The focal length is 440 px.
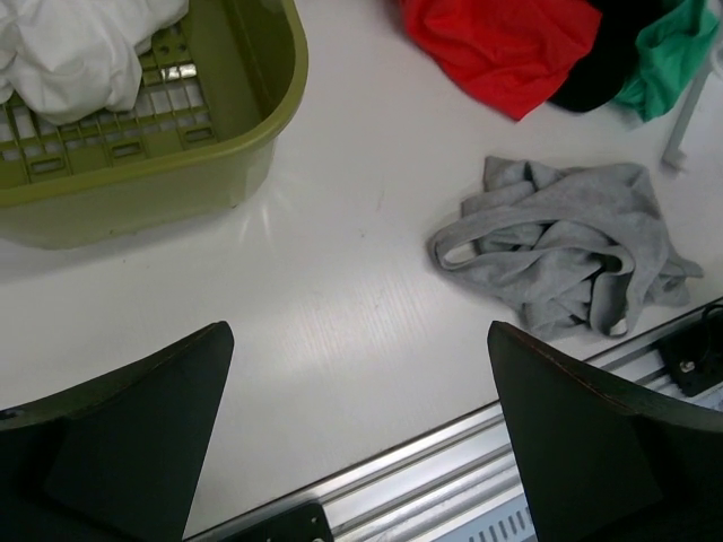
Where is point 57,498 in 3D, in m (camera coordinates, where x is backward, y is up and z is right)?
(-0.066, -0.033, -0.046)

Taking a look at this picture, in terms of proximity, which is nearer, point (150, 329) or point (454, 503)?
point (150, 329)

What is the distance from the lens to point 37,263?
0.374 metres

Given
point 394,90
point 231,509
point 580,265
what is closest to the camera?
point 231,509

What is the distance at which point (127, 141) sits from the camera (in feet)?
1.286

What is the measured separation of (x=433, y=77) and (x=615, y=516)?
504 millimetres

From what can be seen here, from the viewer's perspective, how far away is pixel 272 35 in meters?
0.323

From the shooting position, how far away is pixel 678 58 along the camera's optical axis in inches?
19.04

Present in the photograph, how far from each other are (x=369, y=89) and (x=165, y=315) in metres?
0.312

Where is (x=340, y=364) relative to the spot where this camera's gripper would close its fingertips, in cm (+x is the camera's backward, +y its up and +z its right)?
(-26.9, -6.4, -2.1)

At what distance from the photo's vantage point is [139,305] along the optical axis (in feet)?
1.270

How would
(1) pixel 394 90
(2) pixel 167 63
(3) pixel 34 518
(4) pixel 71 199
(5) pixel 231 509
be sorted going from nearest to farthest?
(3) pixel 34 518
(4) pixel 71 199
(5) pixel 231 509
(2) pixel 167 63
(1) pixel 394 90

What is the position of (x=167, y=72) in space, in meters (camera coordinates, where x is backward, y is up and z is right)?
(-0.412, 0.193, -0.184)

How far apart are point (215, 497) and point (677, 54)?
2.126 ft

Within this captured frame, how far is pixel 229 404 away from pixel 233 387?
1.5 cm

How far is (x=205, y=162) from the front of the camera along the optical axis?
0.844 feet

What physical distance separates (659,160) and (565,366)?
1.925 feet

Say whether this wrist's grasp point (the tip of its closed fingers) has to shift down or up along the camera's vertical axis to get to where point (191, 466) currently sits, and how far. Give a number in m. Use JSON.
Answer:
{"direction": "down", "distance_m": 0.032}

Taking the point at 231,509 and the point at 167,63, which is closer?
the point at 231,509

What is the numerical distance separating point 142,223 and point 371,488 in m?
0.303

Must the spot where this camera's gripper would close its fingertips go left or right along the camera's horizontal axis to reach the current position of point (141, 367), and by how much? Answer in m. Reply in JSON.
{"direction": "left", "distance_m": 0.049}

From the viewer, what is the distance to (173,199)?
313mm

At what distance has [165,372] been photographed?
0.101 metres

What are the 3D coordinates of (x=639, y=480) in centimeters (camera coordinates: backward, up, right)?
(-6.8, -3.2, 4.3)

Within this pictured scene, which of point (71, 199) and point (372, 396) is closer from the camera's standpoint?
point (71, 199)

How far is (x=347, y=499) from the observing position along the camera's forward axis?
397 mm

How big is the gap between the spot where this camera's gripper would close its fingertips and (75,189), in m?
0.189
